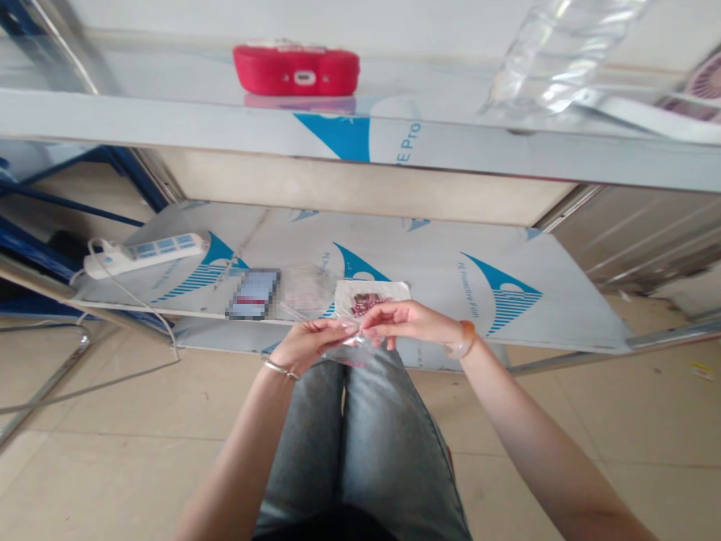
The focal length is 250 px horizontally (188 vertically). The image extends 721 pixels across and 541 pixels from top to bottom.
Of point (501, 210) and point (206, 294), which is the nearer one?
point (206, 294)

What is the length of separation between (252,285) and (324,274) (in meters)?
0.167

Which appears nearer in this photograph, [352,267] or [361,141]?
[361,141]

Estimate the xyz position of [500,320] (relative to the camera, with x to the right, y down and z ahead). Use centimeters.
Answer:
(29.2, 13.9, 55.7)

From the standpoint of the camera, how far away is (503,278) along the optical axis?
2.132 feet

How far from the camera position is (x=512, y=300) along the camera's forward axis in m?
0.599

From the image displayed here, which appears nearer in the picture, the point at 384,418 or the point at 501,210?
the point at 384,418

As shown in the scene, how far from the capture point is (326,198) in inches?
30.45

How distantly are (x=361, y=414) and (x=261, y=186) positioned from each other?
2.572 feet

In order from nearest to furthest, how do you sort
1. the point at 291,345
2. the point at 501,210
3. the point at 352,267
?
1. the point at 291,345
2. the point at 352,267
3. the point at 501,210

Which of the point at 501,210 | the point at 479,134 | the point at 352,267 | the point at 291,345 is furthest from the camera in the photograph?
the point at 501,210

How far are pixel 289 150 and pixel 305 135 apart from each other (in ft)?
0.052

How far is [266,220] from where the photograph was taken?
735 millimetres

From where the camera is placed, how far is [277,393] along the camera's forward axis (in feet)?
0.927

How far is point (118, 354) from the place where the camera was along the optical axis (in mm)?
850

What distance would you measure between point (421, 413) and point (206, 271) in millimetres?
570

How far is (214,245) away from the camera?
0.633 m

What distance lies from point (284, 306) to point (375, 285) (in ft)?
0.702

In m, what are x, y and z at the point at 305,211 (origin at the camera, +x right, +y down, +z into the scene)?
(-0.176, -0.248, 0.786)

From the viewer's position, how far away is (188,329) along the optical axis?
83.0 cm

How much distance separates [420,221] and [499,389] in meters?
0.633

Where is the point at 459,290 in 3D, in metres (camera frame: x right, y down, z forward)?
(0.229, 0.061, 0.611)

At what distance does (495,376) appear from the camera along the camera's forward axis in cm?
29.1
